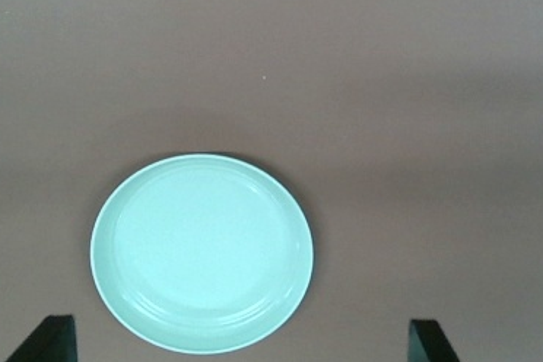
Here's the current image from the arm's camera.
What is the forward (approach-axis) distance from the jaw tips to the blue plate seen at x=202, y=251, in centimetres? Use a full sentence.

The forward distance from the fingertips along the approach axis to the blue plate seen at x=202, y=251 is 35.1 centimetres.

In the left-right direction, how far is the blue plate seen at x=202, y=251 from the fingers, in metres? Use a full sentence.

Lining my fingers up with the blue plate seen at x=202, y=251 takes a sideways move of 0.063 metres left.

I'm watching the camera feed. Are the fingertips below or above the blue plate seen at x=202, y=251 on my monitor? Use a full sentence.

The fingertips appear below the blue plate seen at x=202, y=251 in the shot.

